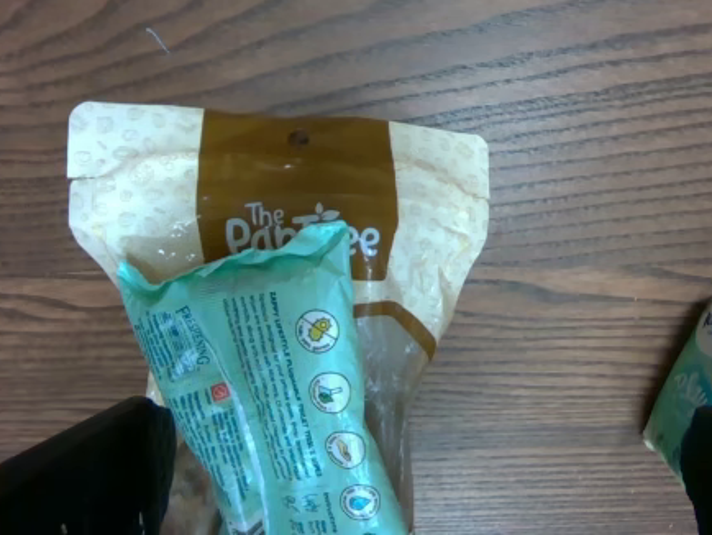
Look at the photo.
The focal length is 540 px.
Q1. What is the remaining forward travel for the fingers to reach the green packet at [282, 388]?
A1. 0.053 meters.

Q2. Sighting down the gripper, is the green packet at [282, 388] within 0.025 meters of that line? Write 1 for yes and 0 for no.
A2. 0

